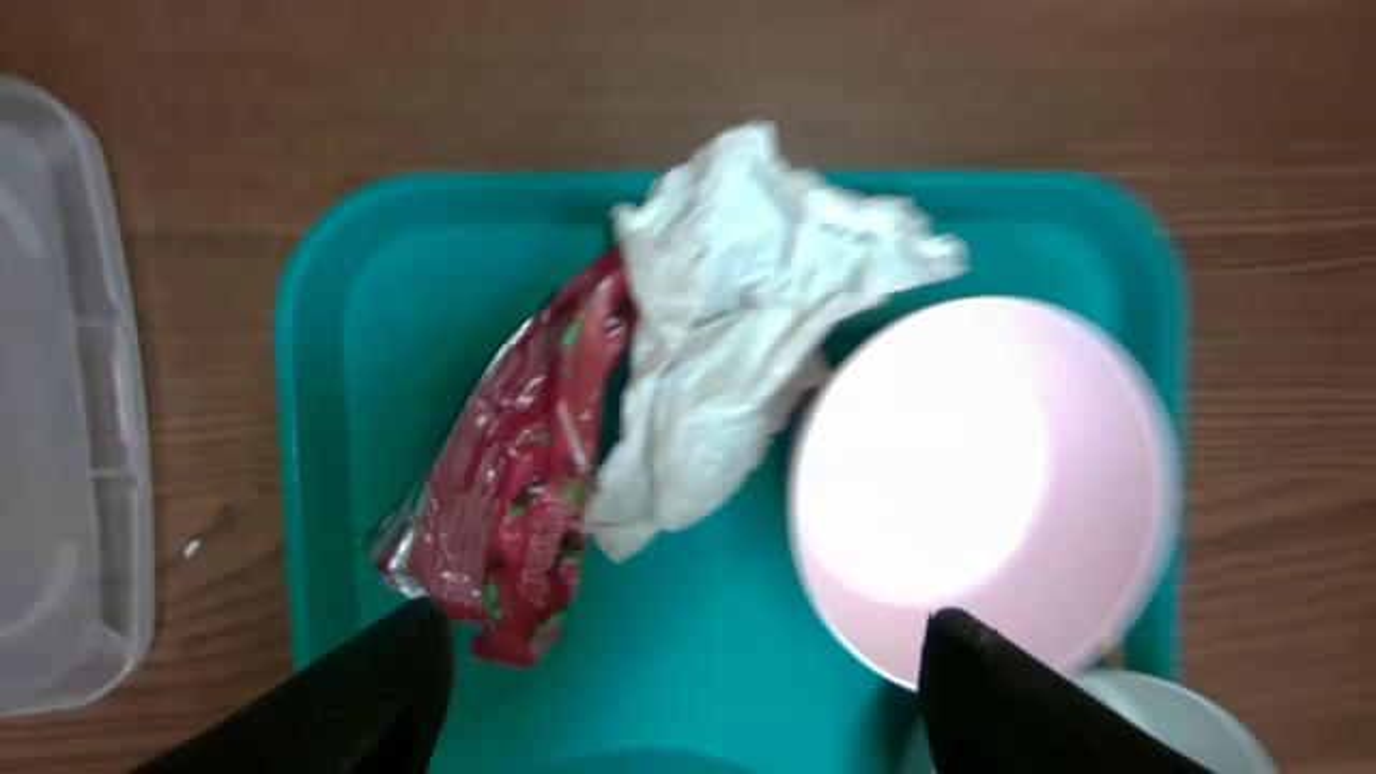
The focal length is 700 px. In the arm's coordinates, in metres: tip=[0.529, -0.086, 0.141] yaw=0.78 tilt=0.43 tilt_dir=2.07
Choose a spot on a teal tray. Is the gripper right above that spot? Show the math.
Teal tray: at (699, 680)
Where the gripper would land: (639, 486)
Gap right in the picture ≈ 0.024 m
Gap up in the picture ≈ -0.077 m
Picture right, in the arm's axes = (cos(yaw), sin(yaw)) = (cos(0.78), sin(0.78)) = (0.711, 0.703)
Picture up, in the arm's axes = (-sin(yaw), cos(yaw)) = (-0.703, 0.711)
Move = gap right × picture right + gap up × picture up = 0.024 × (0.711, 0.703) + (-0.077) × (-0.703, 0.711) = (0.071, -0.038) m
New position = tip + move = (0.529, -0.086) + (0.071, -0.038) = (0.600, -0.124) m
Distance to move = √(0.071² + (-0.038)²) = 0.081 m
Lined up (within 0.02 m)? 0.081 ≥ 0.02, so no
